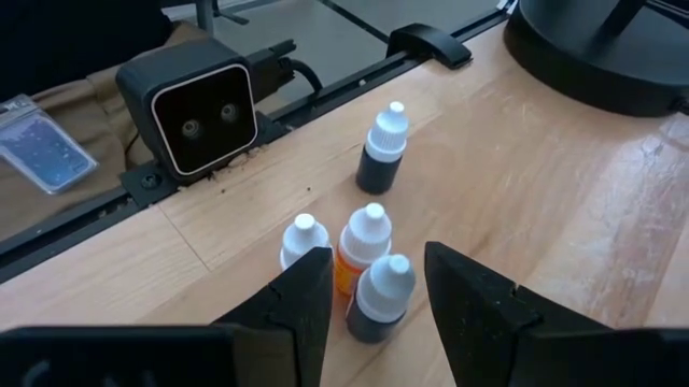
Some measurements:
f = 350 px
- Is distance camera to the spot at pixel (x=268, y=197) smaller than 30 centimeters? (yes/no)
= Yes
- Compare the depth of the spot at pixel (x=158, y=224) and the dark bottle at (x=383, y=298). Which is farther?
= spot at pixel (x=158, y=224)
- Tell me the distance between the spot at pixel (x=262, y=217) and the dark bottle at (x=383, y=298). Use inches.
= 3.0
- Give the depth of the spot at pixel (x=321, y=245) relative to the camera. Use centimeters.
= 11.1
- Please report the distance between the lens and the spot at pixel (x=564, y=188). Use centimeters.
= 19.4
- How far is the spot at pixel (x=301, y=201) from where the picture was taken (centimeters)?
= 16.7
